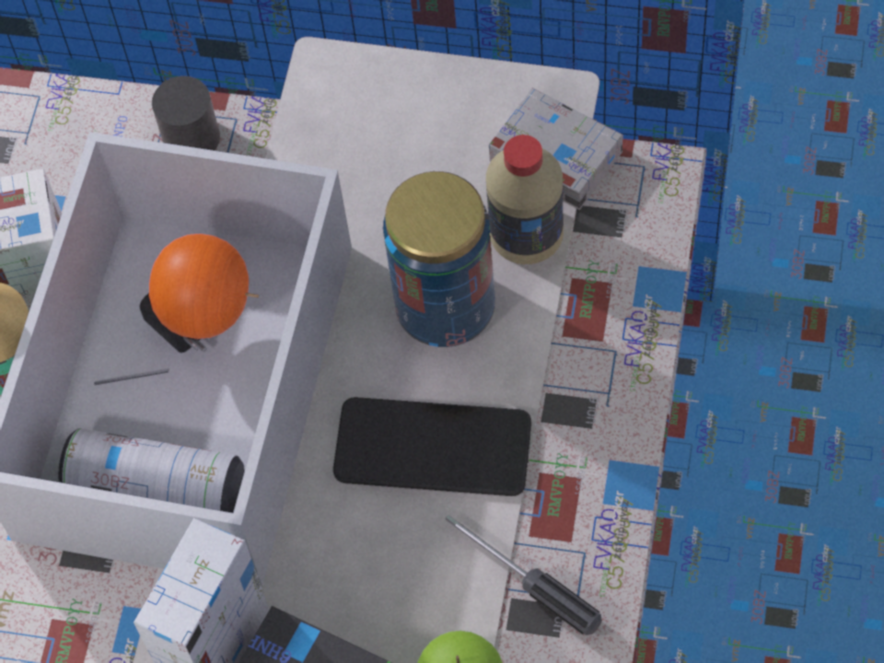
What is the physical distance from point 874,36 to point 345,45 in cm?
119.2

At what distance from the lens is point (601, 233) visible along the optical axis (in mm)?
1832

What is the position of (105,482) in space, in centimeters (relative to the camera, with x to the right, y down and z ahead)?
(-25.4, 11.4, 169.7)

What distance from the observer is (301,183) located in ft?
5.73

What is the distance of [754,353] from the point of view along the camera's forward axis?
2.72 metres

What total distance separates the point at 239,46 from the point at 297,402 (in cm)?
80.4

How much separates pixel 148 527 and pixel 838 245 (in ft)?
4.47

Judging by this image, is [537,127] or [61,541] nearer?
[61,541]

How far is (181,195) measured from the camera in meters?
1.80

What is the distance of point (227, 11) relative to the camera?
2.38m

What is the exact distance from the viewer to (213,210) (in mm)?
1814

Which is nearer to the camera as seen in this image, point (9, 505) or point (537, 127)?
point (9, 505)

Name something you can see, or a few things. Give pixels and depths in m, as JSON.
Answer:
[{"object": "cylinder", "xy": [186, 113], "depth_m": 1.841}]

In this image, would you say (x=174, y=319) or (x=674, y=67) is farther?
(x=674, y=67)

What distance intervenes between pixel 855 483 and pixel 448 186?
3.609 feet

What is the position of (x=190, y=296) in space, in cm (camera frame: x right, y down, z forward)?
(-19.0, -2.7, 169.7)

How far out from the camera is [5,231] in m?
1.78

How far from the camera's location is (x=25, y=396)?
168.6 cm
